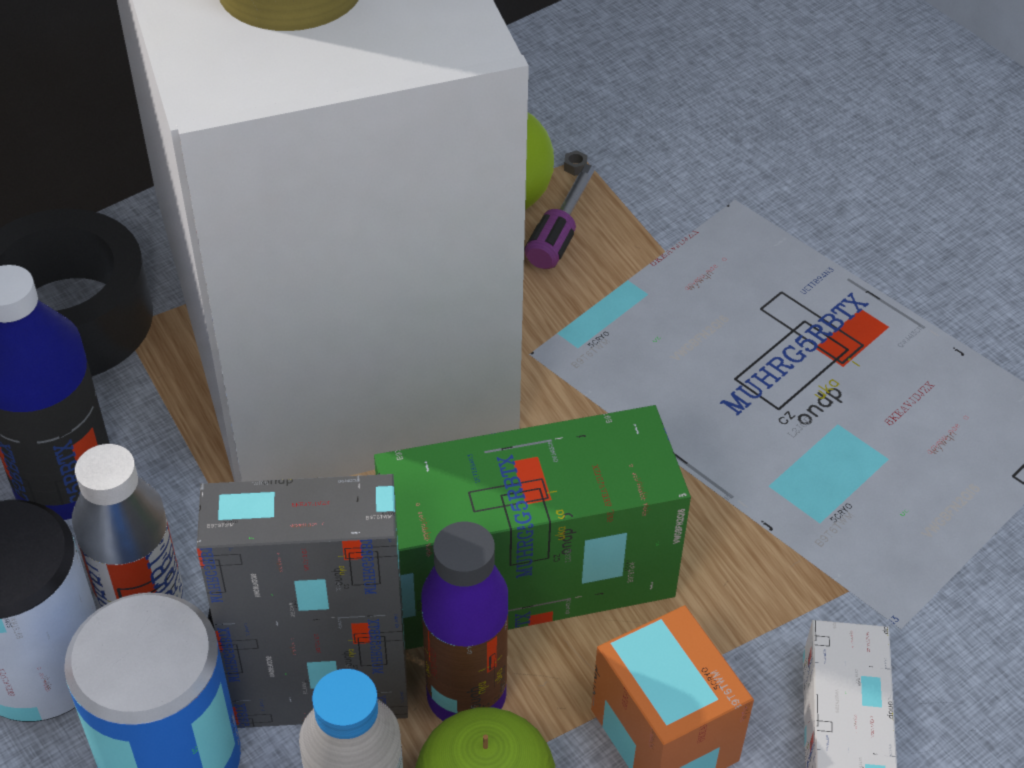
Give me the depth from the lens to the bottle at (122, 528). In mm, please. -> 869 millimetres.
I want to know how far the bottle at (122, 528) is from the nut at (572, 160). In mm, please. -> 483 millimetres.
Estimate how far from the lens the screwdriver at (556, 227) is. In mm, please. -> 1130 millimetres.
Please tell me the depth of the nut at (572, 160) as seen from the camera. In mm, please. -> 1209 millimetres.
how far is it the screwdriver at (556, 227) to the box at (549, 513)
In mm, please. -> 302 millimetres.
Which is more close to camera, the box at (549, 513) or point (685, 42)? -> The box at (549, 513).
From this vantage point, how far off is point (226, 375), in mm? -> 922 millimetres.
